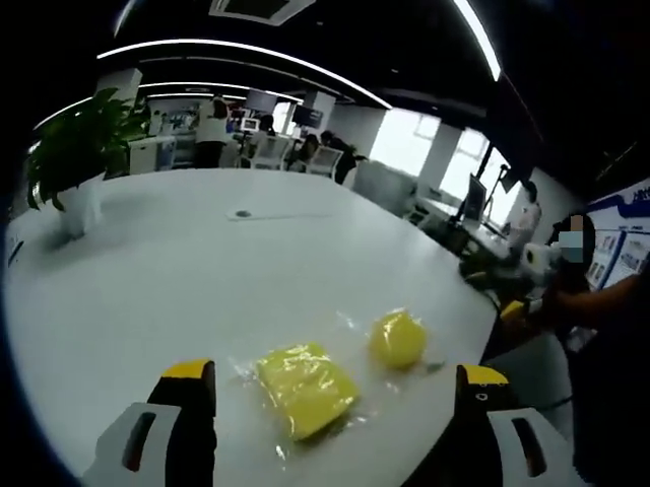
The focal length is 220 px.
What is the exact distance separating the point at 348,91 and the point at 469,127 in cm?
313.3

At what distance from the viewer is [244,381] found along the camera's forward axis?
0.612 ft

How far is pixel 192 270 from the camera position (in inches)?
11.33

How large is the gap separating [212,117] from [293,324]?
261.1 centimetres

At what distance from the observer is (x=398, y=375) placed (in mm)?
252

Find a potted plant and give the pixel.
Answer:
[70,163]

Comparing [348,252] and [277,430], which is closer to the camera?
[277,430]

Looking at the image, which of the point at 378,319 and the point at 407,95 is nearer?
the point at 378,319

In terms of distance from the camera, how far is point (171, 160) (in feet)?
6.527

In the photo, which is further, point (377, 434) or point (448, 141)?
point (448, 141)

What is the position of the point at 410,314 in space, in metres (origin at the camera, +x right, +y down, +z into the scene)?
(0.137, 0.090, 0.374)

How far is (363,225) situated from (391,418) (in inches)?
22.66

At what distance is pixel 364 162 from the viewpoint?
56.99 inches

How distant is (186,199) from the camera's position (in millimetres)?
481

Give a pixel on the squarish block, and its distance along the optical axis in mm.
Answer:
(303, 387), 167 mm

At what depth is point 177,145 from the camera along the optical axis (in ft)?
6.282

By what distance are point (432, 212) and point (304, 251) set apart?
200.5 centimetres

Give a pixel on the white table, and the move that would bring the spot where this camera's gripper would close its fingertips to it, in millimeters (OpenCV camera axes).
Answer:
(184,274), offset (-233, -36, 149)

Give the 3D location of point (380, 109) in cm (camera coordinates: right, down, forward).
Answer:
(116.7, -414.4, 450.9)

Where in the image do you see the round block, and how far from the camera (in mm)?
(395, 340), 254 mm

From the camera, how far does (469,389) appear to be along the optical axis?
0.235 feet
